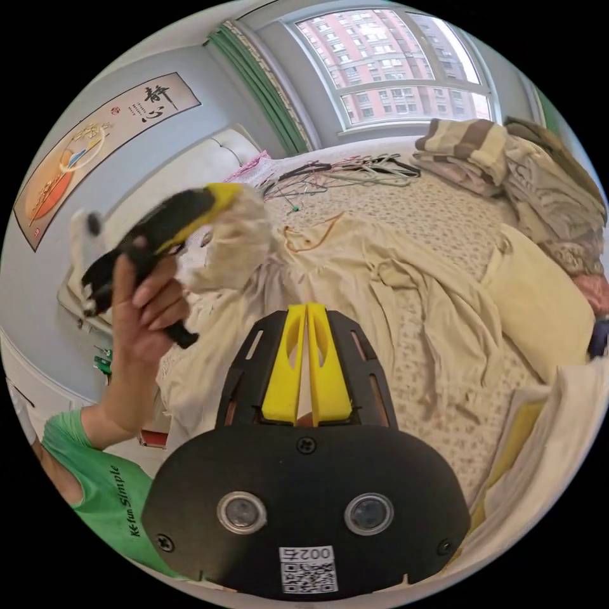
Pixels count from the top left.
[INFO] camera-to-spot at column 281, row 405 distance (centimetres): 6.2
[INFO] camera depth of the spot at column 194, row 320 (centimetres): 51.9
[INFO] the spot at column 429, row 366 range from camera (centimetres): 23.3
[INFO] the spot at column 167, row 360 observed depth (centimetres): 52.1
